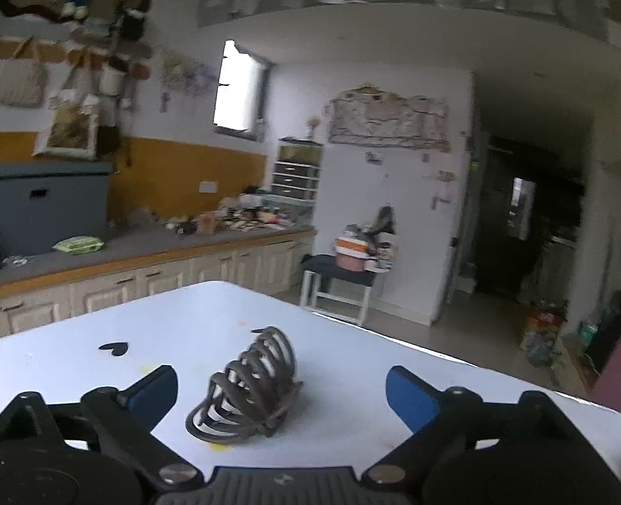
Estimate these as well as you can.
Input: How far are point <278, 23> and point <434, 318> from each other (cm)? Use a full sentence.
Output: The straight-line distance between point <278, 23> and point <434, 318> is 229.4 cm.
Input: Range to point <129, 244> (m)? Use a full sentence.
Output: The z-distance from the camera to point <129, 244> is 1.455 m.
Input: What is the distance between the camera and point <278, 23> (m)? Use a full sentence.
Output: The distance from the camera to point <278, 23> is 1.921 m.
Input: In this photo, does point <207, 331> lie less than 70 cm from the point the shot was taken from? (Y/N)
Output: Y
